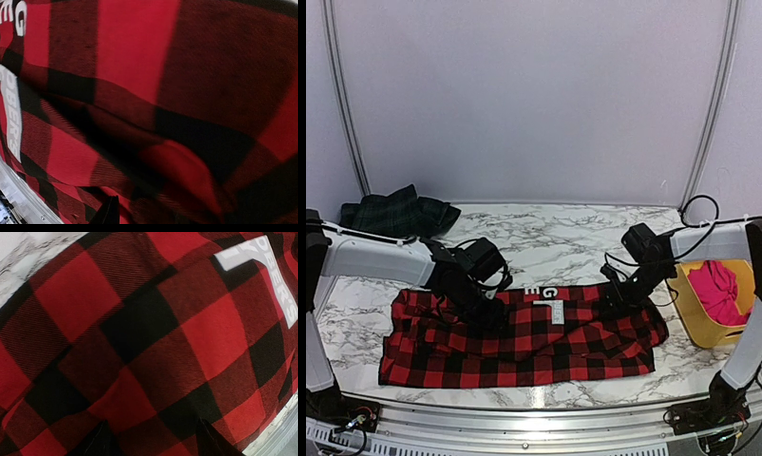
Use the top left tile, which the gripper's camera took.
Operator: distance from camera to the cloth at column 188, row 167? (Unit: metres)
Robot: ~0.064m
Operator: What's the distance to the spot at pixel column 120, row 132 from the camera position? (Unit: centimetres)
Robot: ~7.7cm
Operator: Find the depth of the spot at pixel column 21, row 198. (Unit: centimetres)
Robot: ~35.2cm
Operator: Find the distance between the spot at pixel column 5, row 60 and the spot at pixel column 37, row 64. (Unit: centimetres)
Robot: ~5.8cm
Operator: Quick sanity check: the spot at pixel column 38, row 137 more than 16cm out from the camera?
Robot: no
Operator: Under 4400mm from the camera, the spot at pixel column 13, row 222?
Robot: yes
